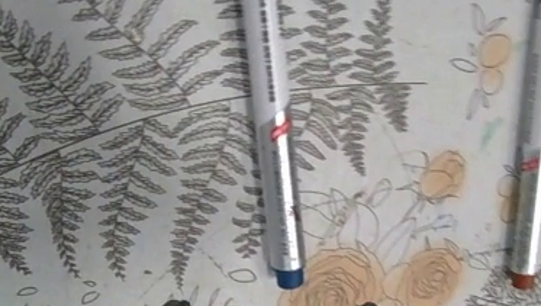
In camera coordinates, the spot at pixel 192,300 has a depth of 7.4 in.
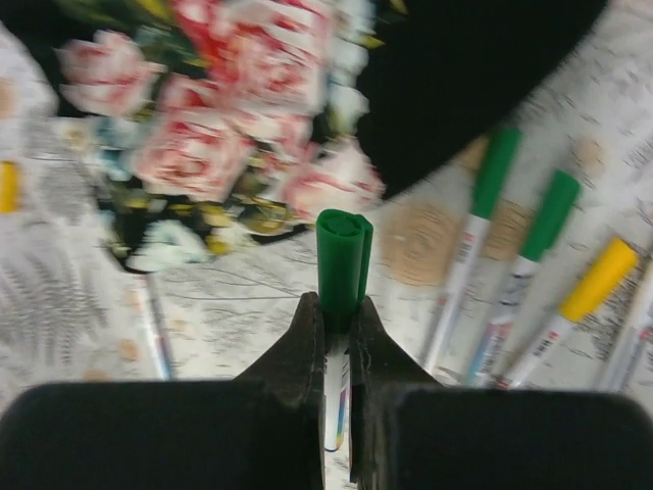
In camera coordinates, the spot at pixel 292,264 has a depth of 10.4 in.
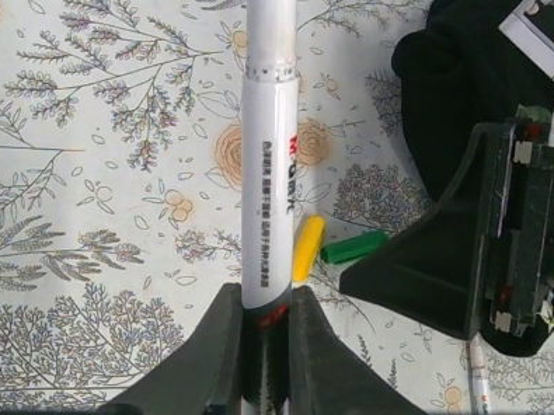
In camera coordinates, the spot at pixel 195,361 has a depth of 3.7 in.
